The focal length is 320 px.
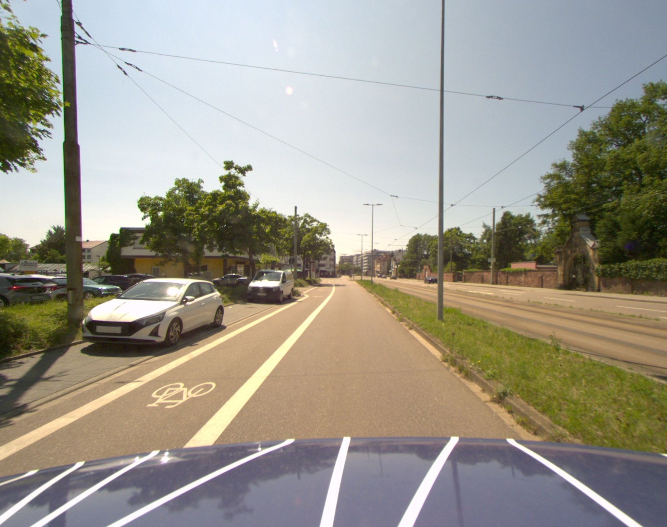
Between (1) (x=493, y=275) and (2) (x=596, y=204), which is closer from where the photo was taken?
(2) (x=596, y=204)

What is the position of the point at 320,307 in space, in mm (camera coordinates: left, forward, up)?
(637, 16464, -2312)

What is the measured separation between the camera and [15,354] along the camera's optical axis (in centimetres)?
599

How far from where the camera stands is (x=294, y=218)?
51324mm

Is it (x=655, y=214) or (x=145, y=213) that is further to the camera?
(x=145, y=213)

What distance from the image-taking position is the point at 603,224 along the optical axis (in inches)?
1036

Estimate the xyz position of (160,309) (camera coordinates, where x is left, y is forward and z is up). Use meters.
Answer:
(3.85, 7.27, -1.04)

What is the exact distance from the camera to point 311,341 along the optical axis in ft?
26.5

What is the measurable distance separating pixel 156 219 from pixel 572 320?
28059 millimetres

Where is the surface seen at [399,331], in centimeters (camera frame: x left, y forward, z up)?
(-180, 857, -187)

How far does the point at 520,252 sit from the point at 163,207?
76.9m

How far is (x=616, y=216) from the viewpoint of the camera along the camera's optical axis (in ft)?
78.1

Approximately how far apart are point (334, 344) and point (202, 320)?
3.72m

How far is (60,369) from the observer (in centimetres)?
579

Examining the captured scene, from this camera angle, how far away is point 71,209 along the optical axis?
8254 millimetres

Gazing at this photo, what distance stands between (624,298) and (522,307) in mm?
9574

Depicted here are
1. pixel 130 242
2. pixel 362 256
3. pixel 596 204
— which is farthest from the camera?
pixel 362 256

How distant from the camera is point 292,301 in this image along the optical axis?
20.4m

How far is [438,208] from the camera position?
9.18 metres

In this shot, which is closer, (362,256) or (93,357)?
(93,357)

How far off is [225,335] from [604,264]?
2847 cm

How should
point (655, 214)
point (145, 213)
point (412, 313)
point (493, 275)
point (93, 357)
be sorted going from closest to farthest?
point (93, 357) → point (412, 313) → point (655, 214) → point (145, 213) → point (493, 275)

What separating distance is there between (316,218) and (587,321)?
42602 mm
